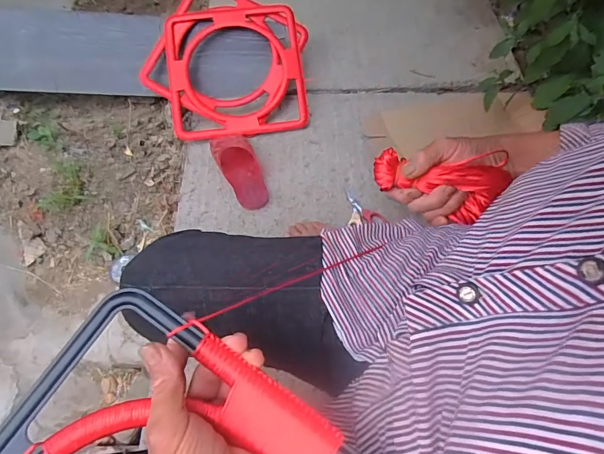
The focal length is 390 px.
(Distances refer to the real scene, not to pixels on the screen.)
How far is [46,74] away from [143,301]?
90.7 cm

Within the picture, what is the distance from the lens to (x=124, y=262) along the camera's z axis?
2.979 feet

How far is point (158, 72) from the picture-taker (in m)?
0.980

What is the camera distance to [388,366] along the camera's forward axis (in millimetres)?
323

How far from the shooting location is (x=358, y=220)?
845mm

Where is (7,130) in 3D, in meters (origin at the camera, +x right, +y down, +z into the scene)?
(-0.718, -0.235, 0.932)

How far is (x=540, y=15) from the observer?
0.648 meters

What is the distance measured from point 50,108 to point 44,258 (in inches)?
15.98

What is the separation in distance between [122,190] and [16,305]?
1.132ft

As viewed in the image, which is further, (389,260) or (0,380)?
(0,380)

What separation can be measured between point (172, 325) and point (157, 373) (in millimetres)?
42

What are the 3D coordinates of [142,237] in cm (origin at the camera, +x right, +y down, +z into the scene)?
(-37.5, 2.3, 91.6)

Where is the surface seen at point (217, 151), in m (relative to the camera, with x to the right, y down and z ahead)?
(-0.194, -0.174, 0.889)

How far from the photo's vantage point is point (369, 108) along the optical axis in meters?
1.000

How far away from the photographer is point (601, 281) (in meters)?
0.203

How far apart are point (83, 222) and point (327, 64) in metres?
0.739

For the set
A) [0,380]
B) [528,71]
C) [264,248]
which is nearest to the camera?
[264,248]

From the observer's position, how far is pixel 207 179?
0.903 meters

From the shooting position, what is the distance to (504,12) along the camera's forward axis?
3.741ft

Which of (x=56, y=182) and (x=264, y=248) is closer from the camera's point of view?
(x=264, y=248)

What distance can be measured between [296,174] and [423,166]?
20.56 inches

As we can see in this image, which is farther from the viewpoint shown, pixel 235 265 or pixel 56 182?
pixel 56 182

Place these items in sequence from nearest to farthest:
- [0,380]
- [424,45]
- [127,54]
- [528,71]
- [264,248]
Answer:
[264,248]
[528,71]
[0,380]
[127,54]
[424,45]
